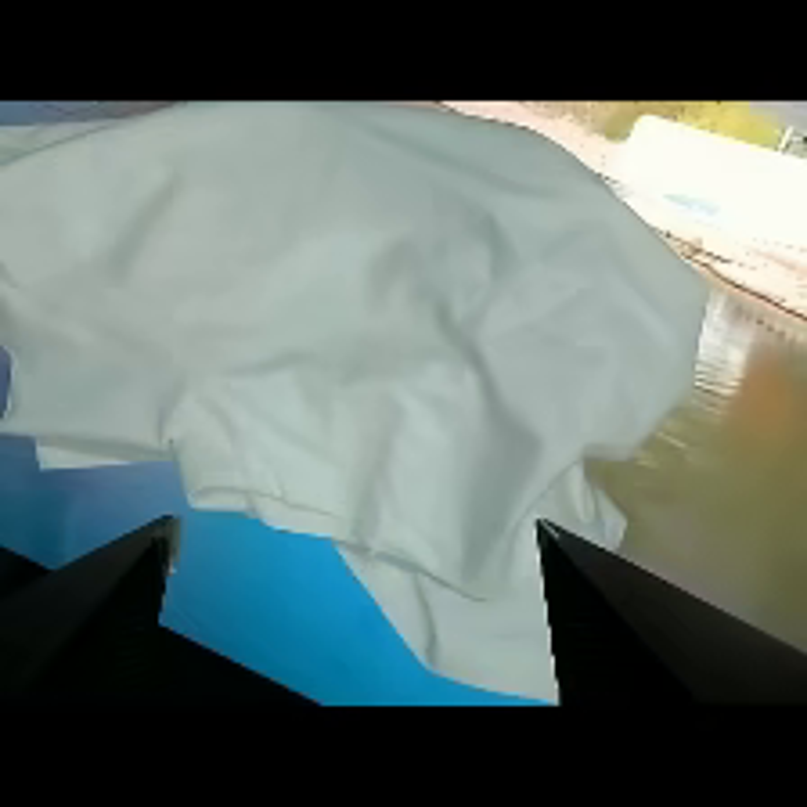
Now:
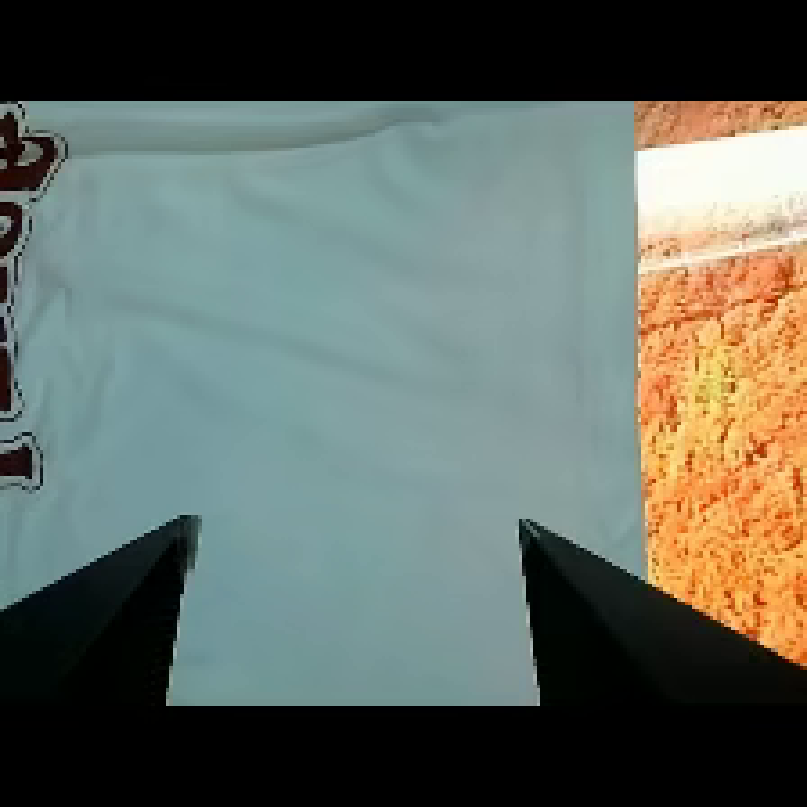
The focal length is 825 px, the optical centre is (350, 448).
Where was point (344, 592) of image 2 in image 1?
[531, 599]
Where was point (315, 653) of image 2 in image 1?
[478, 644]
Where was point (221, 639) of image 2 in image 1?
[387, 591]
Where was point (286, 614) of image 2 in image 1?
[464, 595]
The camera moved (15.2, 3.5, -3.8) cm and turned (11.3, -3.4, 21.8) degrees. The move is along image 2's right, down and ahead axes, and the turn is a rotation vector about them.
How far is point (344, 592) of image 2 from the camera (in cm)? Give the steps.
In image 1: (531, 599)
Lens distortion: small
Without the rotation = (531, 599) rotated by (-11.3, 3.4, -21.8) degrees = (671, 681)
Shift in x = 671 - 344 = 327 px
Pixels from centre = 671 - 350 = 321 px
Depth = (focal length * move right - pixels from centre * move ahead) / shift = (825 * 15.2 - 321 * (-3.8)) / 327 = (12540 - (-1219.8)) / 327 = 13759.8 / 327 = 42.1 cm
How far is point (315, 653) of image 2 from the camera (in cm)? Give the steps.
In image 1: (478, 644)
Lens distortion: small
Without the rotation = (478, 644) rotated by (-11.3, 3.4, -21.8) degrees = (639, 749)
Shift in x = 639 - 315 = 324 px
Pixels from centre = 639 - 350 = 289 px
Depth = (focal length * move right - pixels from centre * move ahead) / shift = (825 * 15.2 - 289 * (-3.8)) / 324 = (12540 - (-1098.2)) / 324 = 13638.2 / 324 = 42.1 cm
